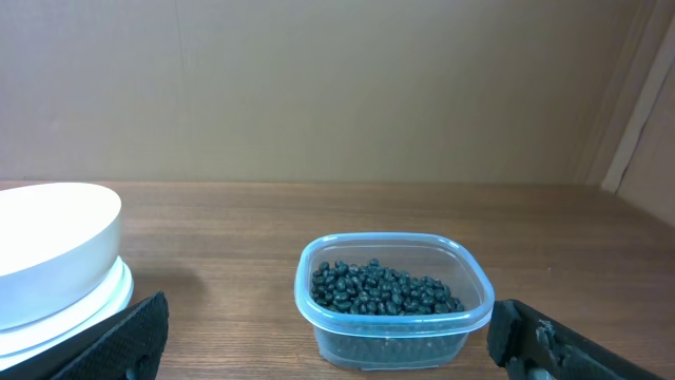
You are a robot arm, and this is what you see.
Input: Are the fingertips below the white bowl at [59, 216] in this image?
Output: yes
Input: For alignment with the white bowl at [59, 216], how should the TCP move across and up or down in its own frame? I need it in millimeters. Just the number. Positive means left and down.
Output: [+296, +106]
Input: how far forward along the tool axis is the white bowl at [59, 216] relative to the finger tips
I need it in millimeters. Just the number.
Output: 244
